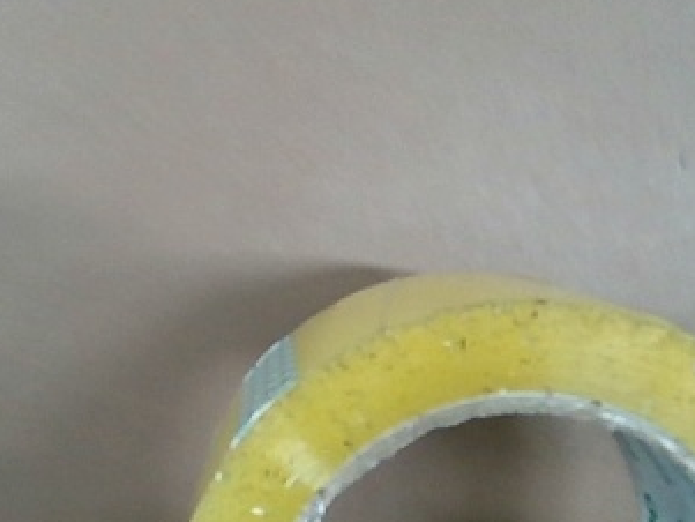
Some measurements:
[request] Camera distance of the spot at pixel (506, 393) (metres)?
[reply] 0.137 metres
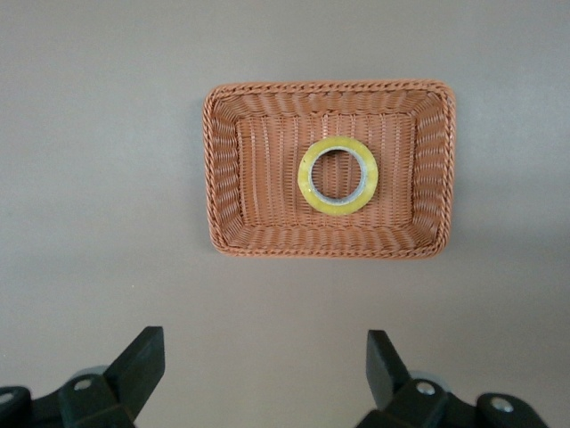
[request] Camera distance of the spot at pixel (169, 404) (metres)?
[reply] 0.635 metres
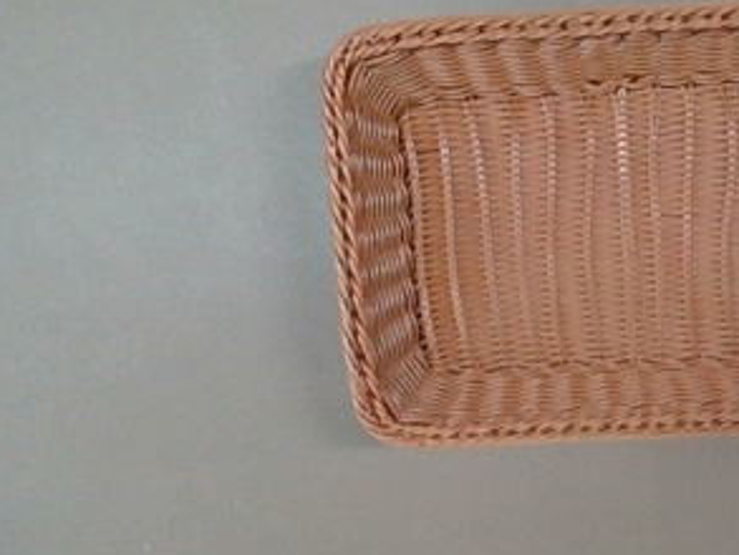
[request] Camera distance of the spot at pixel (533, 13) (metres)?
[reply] 0.557 metres
